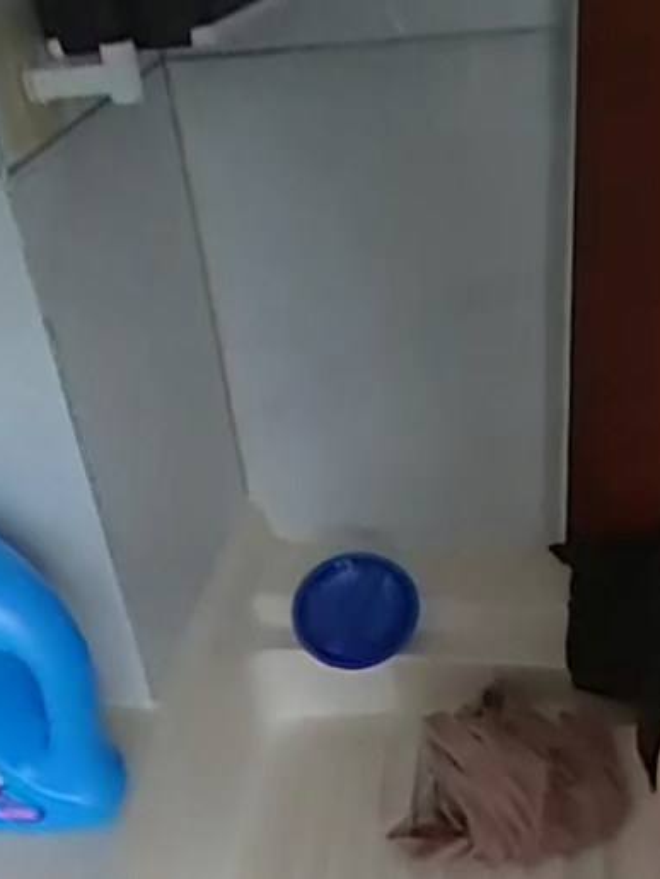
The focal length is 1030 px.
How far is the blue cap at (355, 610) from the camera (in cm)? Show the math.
Edges: (291, 610), (420, 610)
True size ~ 8.8 cm
Apparent size = 420 - 291 = 129 px
Depth = focal length * true size / apparent size = 1030 * 8.8 / 129 = 70.3 cm
